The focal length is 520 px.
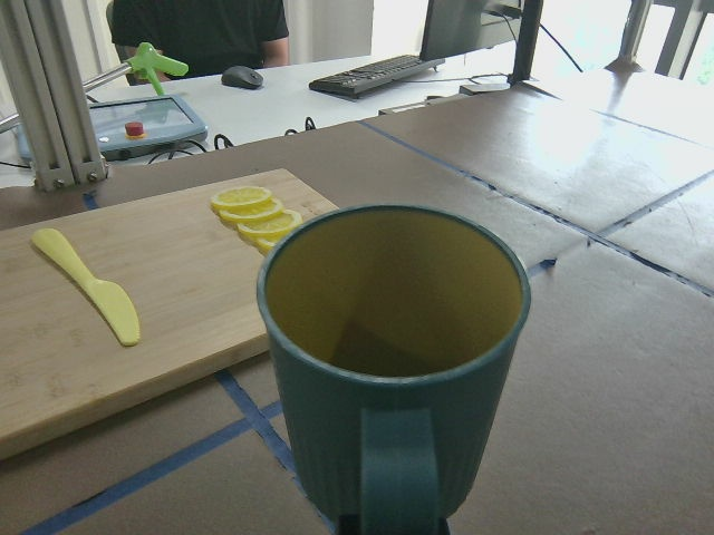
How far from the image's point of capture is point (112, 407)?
309 mm

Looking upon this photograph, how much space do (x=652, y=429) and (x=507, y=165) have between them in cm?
42.1

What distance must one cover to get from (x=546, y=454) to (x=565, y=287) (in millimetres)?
187

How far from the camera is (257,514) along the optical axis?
0.268 m

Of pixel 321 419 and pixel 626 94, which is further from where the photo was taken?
pixel 626 94

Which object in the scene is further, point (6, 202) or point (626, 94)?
point (626, 94)

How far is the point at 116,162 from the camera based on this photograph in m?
0.865

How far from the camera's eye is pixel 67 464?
0.284 metres

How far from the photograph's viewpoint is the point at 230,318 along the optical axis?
369mm

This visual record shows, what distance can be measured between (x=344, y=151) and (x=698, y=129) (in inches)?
23.81

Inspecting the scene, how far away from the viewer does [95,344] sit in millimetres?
339

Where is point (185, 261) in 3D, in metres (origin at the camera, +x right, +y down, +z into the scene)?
(-0.141, -0.008, 0.425)

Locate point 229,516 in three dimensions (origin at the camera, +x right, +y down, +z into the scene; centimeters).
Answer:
(-6.6, 12.6, 26.6)

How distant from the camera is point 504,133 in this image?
2.555ft

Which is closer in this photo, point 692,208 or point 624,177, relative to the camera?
point 692,208

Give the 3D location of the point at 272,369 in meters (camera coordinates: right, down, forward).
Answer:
(-0.057, 0.067, 0.352)

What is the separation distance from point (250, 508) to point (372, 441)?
189 millimetres

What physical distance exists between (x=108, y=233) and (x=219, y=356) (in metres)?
0.190

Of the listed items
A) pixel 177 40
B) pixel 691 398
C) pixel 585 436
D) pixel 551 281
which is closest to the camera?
pixel 585 436

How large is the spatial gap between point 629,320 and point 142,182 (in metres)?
0.502

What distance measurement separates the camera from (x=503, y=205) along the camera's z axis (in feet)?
1.895

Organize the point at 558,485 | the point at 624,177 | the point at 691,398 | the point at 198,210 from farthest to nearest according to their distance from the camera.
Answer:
the point at 624,177
the point at 198,210
the point at 691,398
the point at 558,485

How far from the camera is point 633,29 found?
113.6cm
